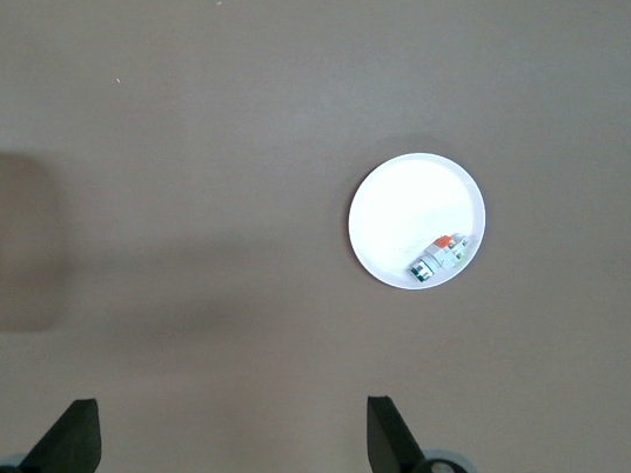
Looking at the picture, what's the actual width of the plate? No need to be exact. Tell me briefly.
Approximately 18 centimetres.
